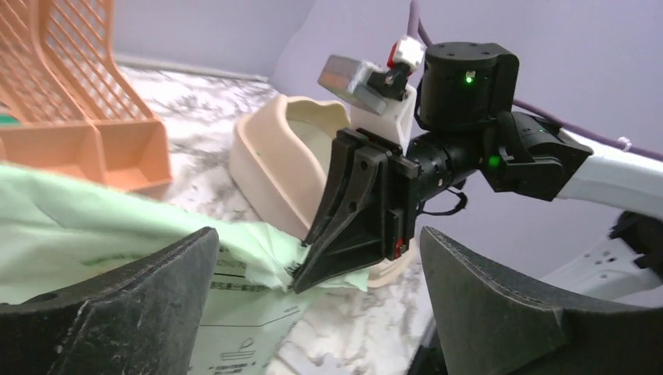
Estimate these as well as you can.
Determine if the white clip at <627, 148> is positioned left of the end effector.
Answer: No
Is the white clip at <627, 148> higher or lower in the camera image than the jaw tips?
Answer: Higher
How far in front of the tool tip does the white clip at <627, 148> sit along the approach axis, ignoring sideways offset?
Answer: 16.8 centimeters
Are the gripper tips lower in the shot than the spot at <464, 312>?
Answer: No
